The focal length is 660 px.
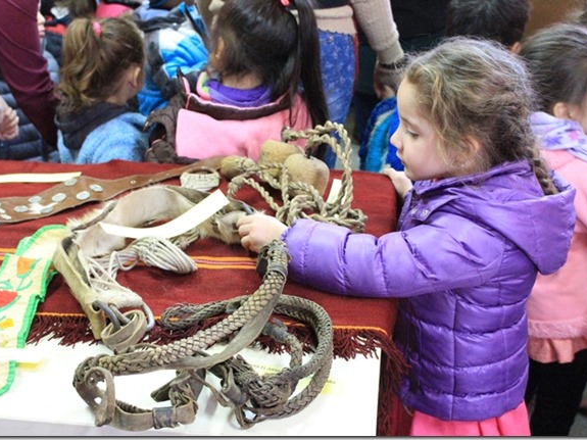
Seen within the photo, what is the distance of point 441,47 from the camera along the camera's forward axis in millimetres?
1010

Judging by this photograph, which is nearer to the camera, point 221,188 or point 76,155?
point 221,188

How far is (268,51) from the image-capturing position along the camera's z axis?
151 cm

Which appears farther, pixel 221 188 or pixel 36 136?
pixel 36 136

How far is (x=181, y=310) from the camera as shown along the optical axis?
91 cm

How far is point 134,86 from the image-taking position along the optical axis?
5.87 ft

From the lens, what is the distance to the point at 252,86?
1.55m

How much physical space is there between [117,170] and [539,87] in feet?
3.01

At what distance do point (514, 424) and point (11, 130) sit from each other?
1708 mm

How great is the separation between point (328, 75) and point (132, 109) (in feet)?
1.89

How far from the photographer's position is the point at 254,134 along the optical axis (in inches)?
59.2

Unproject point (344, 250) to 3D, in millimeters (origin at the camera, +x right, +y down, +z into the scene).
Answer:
(75, 45, 968)

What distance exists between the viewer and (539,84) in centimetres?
138

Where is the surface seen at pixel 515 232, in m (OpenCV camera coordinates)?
(0.32, 0.02, 0.94)

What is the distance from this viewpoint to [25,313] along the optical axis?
927 mm

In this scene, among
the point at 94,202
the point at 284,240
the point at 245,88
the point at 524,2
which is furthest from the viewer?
the point at 524,2

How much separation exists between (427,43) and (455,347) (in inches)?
57.1

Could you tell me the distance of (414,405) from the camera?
113cm

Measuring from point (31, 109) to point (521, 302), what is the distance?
4.68 feet

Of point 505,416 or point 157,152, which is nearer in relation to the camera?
point 505,416

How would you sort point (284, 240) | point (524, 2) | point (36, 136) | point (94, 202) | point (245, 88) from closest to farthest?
point (284, 240) < point (94, 202) < point (245, 88) < point (524, 2) < point (36, 136)

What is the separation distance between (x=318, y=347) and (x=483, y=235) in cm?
30

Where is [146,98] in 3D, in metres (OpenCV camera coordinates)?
(-0.49, -0.40, 2.17)
